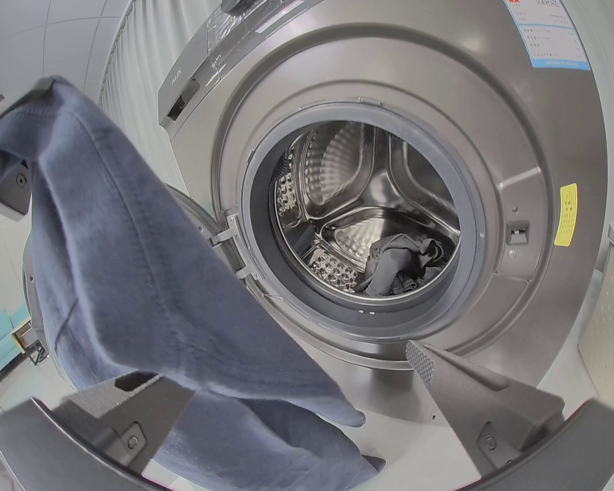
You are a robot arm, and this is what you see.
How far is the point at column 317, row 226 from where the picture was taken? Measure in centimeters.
I'd estimate 61.4 cm.
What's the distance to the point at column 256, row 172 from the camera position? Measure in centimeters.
About 25.6 cm.
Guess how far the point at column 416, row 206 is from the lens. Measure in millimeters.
Roughly 431 mm from the viewpoint.
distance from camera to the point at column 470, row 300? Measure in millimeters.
Approximately 179 mm.
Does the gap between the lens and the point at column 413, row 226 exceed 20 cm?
yes
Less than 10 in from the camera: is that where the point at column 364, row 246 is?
no
